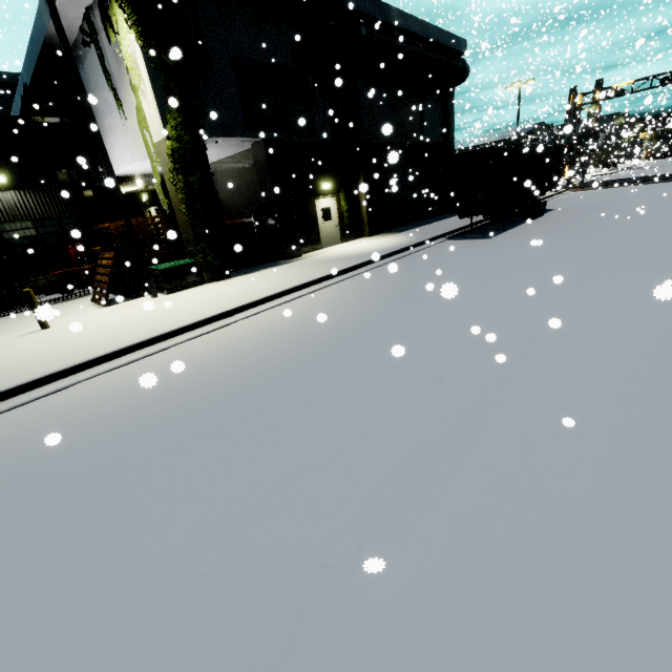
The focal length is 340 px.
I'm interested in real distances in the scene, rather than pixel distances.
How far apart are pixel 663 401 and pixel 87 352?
972 cm

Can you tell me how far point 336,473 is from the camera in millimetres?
3434

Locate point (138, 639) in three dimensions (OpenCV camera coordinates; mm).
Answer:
(-1352, 2076, 2295)

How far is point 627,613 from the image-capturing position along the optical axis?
6.73 ft

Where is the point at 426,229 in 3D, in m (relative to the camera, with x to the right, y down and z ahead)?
(5.12, -6.01, 18.95)

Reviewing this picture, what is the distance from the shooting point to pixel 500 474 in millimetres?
3141

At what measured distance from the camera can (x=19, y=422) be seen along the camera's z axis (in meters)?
5.37

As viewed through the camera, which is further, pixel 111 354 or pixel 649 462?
pixel 111 354

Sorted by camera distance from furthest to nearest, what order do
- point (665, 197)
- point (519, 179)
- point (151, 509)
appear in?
point (665, 197)
point (519, 179)
point (151, 509)

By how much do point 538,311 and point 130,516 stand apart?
7199 mm

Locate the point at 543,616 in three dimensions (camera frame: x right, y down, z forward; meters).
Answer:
(1.30, 1.76, 2.10)

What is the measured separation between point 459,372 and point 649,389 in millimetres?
2128

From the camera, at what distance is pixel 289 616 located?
7.54 feet

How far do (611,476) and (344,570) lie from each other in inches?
97.0

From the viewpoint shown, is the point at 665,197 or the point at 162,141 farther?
the point at 665,197

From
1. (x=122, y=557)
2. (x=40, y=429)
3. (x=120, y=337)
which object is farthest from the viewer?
(x=120, y=337)

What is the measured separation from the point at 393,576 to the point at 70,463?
13.6 feet

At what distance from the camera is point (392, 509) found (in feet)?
9.71

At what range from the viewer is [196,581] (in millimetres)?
2613

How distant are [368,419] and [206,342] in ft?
15.9

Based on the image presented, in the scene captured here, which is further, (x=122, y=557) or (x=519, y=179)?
(x=519, y=179)

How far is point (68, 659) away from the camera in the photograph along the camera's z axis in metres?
2.25

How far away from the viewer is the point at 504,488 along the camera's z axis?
118 inches
